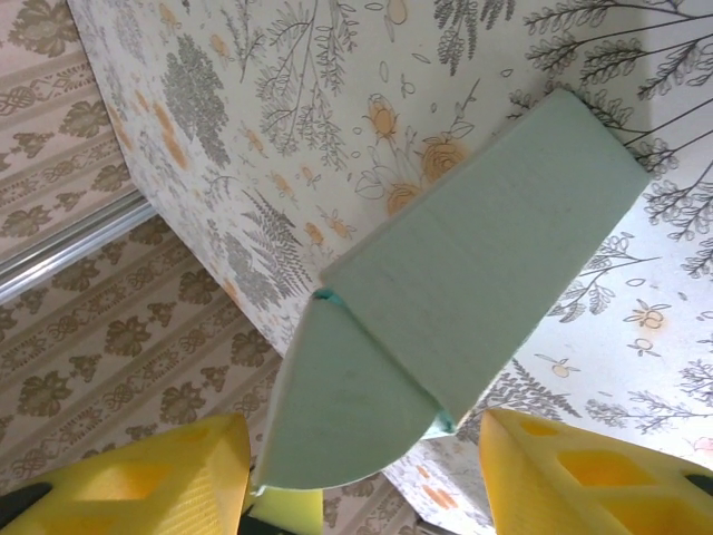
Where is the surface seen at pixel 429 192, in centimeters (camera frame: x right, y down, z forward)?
(1.7, -1.8, 10.6)

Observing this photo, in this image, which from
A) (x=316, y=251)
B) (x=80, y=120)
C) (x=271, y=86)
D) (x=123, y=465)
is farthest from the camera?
(x=80, y=120)

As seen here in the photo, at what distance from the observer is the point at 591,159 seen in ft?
0.41

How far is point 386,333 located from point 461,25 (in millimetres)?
113

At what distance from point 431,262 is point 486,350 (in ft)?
0.07

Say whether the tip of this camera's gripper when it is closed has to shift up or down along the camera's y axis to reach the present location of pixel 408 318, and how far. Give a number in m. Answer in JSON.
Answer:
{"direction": "up", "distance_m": 0.025}

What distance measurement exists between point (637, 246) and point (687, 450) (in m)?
0.11

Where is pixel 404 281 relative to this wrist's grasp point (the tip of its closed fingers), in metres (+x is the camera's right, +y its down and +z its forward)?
(0.009, -0.032, 0.002)

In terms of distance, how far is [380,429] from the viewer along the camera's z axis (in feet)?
0.28

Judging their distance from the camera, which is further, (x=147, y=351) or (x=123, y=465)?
(x=147, y=351)

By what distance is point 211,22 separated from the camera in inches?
10.00

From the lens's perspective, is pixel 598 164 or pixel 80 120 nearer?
pixel 598 164

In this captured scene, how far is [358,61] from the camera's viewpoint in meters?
0.19

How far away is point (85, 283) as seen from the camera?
2.329 feet

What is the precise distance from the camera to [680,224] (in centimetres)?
13.3

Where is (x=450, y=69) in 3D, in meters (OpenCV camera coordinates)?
(0.033, -0.072, 0.158)

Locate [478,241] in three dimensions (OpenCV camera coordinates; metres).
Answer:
(0.028, -0.006, 0.104)

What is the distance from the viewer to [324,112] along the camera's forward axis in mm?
228

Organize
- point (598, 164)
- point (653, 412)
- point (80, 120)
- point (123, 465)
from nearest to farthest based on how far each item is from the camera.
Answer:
point (123, 465) → point (598, 164) → point (653, 412) → point (80, 120)

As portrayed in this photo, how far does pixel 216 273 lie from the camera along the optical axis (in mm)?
661

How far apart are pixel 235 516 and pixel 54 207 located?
721 mm

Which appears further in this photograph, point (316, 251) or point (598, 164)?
point (316, 251)

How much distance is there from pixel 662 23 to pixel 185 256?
769 mm

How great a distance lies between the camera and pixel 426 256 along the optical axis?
9.9 cm

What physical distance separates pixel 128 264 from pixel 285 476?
0.77 m

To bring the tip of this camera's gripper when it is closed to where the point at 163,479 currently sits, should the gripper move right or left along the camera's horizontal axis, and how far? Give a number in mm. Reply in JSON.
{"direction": "left", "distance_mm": 32}

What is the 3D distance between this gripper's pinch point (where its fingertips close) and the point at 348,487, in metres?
0.69
